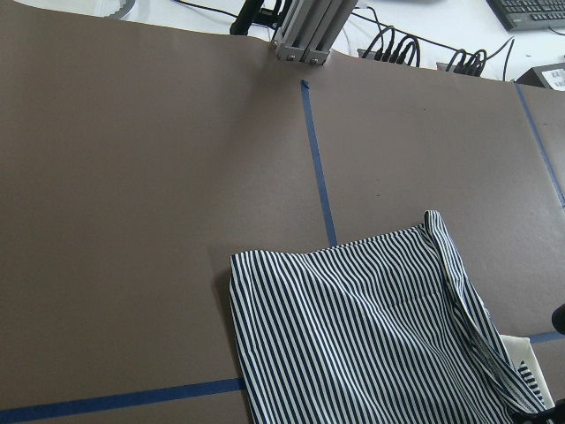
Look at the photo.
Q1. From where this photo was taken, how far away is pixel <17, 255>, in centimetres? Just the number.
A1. 34.2

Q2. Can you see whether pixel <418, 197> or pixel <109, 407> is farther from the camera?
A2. pixel <418, 197>

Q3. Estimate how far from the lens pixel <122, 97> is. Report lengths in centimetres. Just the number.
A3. 43.3

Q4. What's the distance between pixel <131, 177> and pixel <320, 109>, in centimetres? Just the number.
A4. 24.8

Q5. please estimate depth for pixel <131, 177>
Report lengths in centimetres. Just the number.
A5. 40.2

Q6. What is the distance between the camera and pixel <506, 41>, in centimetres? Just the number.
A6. 91.5

